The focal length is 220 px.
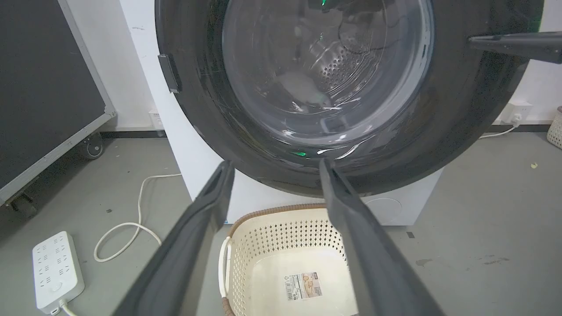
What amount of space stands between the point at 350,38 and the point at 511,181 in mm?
875

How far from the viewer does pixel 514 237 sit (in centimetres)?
56.8

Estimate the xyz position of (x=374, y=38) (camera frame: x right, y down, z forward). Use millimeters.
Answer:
(160, -195, 355)

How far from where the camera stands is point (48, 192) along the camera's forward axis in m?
0.838

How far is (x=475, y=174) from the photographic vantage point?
0.779 m

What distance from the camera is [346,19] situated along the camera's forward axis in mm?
345

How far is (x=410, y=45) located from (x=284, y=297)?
0.563 m

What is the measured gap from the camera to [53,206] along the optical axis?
772 millimetres

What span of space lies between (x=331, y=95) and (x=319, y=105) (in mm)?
31

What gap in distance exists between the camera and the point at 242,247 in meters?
0.511

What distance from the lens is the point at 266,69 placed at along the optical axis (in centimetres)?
39.8

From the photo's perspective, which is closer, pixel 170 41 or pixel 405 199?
pixel 170 41

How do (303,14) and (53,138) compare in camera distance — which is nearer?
(303,14)

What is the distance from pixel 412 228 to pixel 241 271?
19.64 inches

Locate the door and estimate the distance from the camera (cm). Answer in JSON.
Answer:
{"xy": [460, 109], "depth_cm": 32.3}

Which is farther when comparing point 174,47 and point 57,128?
point 57,128

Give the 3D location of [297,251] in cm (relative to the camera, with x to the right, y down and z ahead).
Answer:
(4.7, 26.2, 57.1)

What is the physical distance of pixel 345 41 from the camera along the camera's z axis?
0.368m
